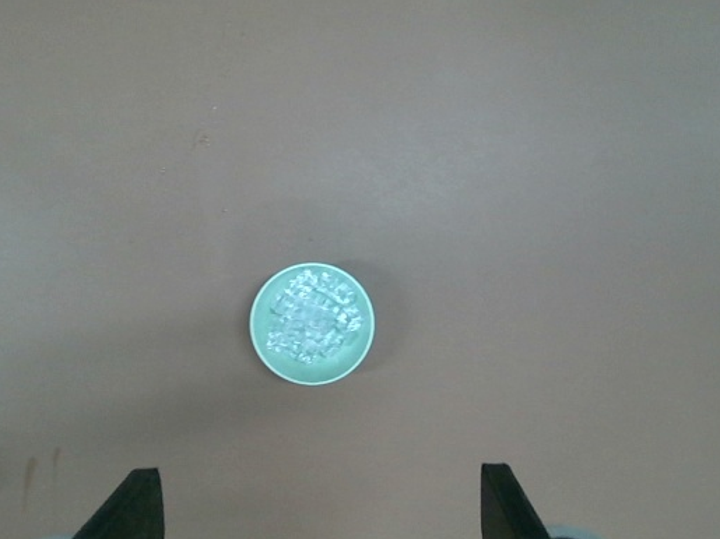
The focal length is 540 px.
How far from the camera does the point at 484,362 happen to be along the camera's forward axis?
650 millimetres

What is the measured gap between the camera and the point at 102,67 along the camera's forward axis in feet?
2.003

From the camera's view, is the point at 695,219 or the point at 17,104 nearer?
the point at 17,104

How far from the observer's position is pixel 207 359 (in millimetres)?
636

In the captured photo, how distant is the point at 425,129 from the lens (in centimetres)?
63.0

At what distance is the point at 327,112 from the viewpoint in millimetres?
624

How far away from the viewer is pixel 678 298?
654mm

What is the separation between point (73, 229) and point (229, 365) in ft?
0.783

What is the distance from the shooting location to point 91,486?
64.0cm

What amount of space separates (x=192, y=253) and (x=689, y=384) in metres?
0.625

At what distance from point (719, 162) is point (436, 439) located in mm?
475

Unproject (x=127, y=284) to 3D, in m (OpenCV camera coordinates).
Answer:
(-0.270, 0.017, 0.627)

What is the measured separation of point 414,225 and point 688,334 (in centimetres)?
36.4

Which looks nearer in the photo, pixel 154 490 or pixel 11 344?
pixel 154 490

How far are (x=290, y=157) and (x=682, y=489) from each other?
25.06 inches

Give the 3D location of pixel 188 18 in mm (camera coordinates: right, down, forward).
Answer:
(-194, -283, 611)

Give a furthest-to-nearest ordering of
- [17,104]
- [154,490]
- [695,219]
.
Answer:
1. [695,219]
2. [17,104]
3. [154,490]

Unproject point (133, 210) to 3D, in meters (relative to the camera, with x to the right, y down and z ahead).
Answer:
(-0.261, -0.068, 0.622)

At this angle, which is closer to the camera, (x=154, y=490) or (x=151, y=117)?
(x=154, y=490)

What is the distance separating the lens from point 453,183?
63.5 cm

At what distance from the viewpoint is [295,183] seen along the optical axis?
62.8cm

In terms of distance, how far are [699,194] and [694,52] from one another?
0.167 meters

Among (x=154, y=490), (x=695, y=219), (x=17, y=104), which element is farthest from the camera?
(x=695, y=219)
